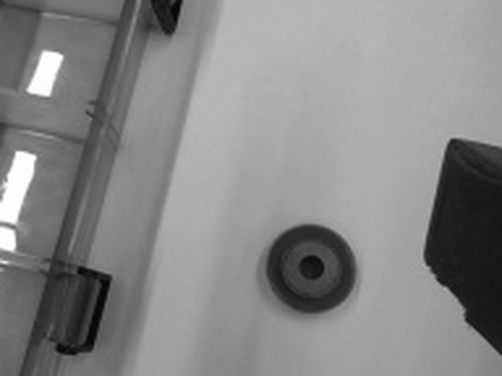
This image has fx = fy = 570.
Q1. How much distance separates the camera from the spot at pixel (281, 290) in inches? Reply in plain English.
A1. It's about 7.6 inches away.

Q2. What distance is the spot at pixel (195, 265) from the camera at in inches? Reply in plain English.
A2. Approximately 7.8 inches.

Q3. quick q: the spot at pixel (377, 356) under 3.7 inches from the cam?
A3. no

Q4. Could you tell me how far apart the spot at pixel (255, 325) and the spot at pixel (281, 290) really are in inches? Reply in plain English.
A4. About 0.6 inches, straight-line.

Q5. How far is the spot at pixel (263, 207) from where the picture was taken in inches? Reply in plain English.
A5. About 8.0 inches.

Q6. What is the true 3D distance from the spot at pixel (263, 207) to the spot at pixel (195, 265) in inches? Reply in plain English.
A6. Looks like 1.2 inches.

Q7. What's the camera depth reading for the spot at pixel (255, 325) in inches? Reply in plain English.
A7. The camera is 7.6 inches from the spot at pixel (255, 325).

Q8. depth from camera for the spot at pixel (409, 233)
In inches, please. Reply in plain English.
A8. 8.0 inches, roughly.

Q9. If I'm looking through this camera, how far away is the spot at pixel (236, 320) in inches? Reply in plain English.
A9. Around 7.7 inches.

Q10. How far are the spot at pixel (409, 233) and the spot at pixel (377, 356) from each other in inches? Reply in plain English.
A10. 1.7 inches or so.

